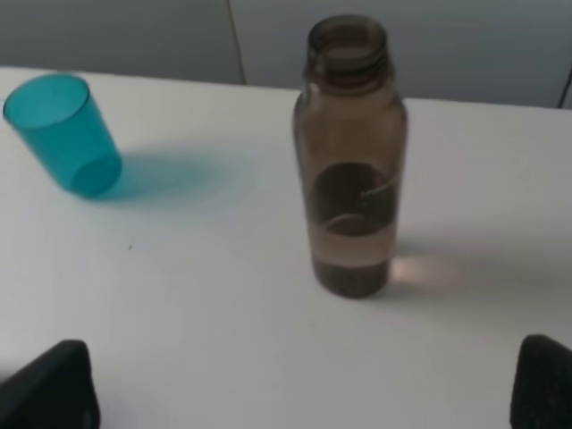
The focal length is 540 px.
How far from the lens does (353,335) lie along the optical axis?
40.0 centimetres

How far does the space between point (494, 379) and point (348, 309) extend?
0.362ft

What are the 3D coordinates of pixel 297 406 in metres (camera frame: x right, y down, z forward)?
(0.006, 0.129, 0.371)

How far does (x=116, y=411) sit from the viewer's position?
14.87 inches

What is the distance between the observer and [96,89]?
1.895ft

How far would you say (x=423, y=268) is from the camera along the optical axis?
1.413 ft

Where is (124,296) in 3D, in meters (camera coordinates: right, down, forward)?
(-0.129, 0.064, 0.434)

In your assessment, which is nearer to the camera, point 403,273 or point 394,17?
point 403,273

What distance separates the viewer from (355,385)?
1.236 ft

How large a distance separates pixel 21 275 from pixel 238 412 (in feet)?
0.723

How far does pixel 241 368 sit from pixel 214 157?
21.1cm

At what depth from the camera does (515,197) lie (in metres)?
0.464

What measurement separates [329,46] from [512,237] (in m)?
0.247

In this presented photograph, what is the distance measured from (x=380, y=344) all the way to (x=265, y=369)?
0.084 meters

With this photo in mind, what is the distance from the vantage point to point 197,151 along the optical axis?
52.3 cm

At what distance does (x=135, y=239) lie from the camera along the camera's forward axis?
0.466 metres

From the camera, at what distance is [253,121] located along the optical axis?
0.541 metres

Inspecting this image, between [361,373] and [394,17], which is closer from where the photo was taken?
[361,373]

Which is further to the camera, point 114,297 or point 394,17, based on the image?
point 394,17

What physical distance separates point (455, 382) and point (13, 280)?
13.89 inches

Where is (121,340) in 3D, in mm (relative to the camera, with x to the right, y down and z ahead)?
(-125, 94, 410)
